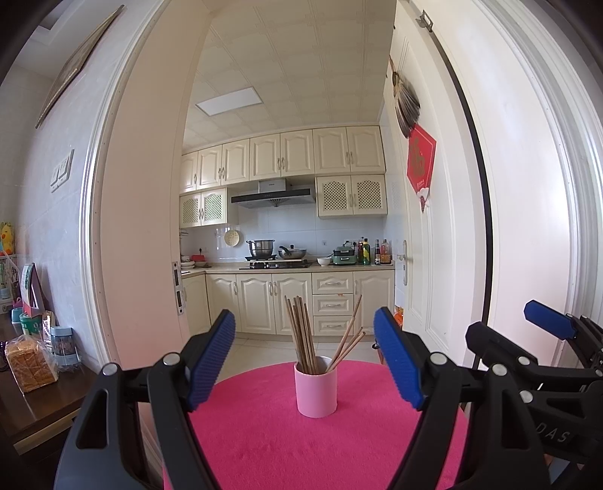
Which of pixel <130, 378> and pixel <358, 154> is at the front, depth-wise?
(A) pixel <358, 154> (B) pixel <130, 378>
(B) pixel <130, 378>

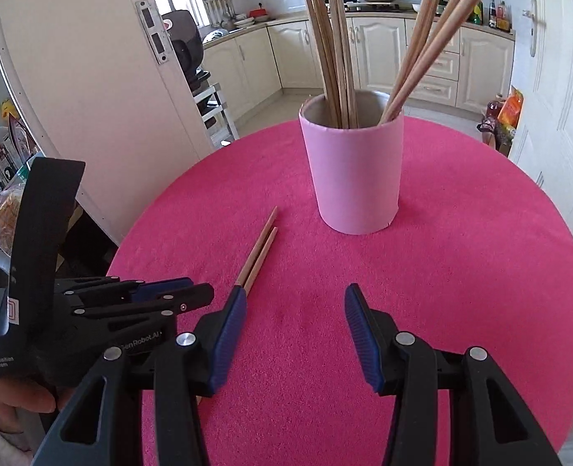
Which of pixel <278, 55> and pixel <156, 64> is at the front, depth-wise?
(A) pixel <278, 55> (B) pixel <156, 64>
(B) pixel <156, 64>

